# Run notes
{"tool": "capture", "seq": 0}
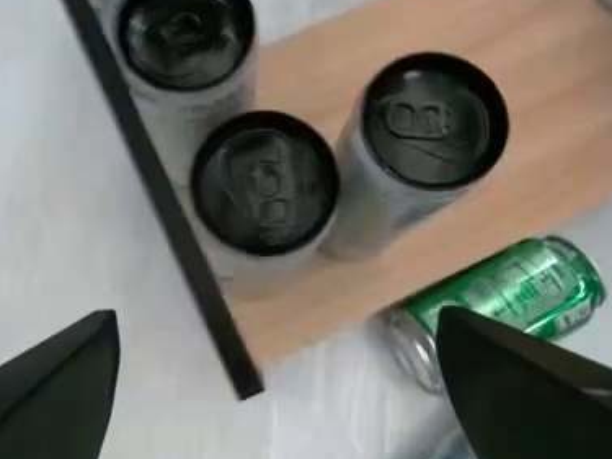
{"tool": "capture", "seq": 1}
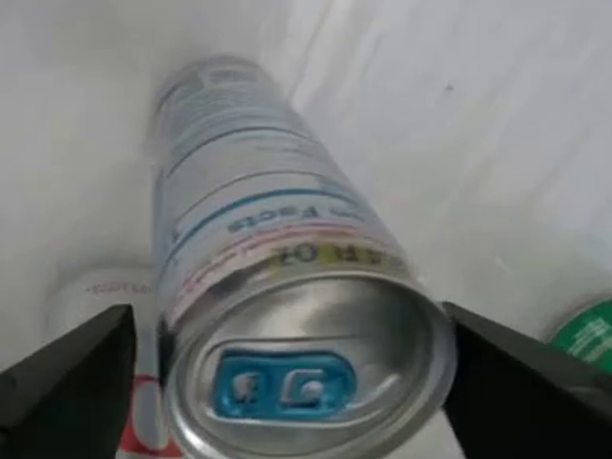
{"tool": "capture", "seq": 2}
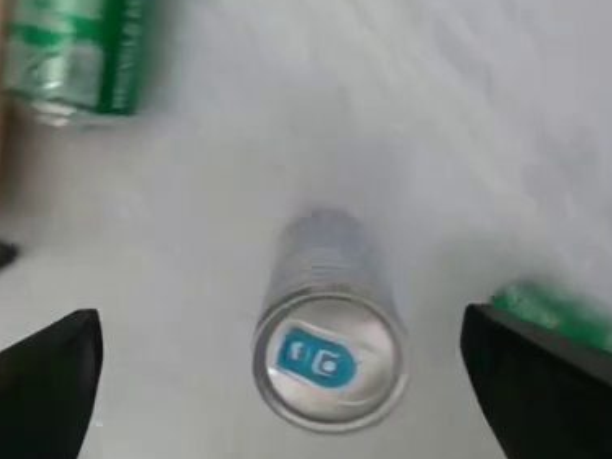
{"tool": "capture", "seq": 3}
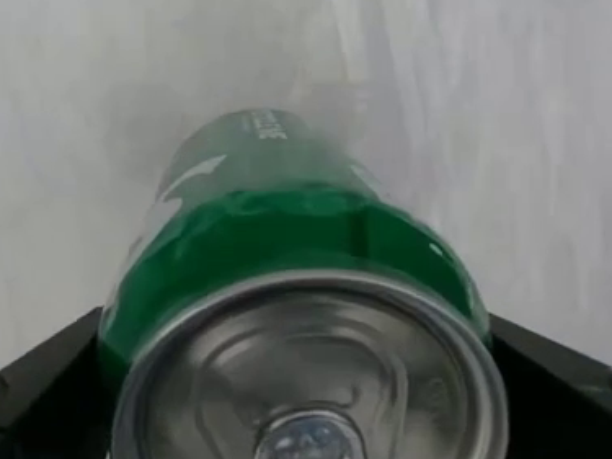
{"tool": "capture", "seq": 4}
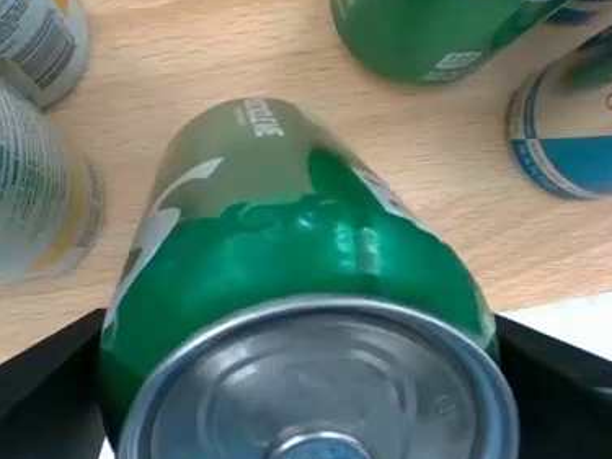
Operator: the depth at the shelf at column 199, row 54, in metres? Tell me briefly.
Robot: Approximately 0.192m.
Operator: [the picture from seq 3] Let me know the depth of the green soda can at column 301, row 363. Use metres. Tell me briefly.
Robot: 0.075m from the camera.
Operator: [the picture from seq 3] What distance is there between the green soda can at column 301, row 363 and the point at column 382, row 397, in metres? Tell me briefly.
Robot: They're about 0.014m apart.
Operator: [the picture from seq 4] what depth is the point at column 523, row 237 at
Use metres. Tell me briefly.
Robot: I'd estimate 0.207m.
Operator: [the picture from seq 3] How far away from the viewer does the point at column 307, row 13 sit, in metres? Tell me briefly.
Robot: Close to 0.167m.
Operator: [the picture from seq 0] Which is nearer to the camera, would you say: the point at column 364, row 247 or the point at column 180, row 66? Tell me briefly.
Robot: Pretty sure it's the point at column 180, row 66.
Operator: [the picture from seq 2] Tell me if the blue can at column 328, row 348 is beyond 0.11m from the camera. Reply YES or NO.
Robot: YES.
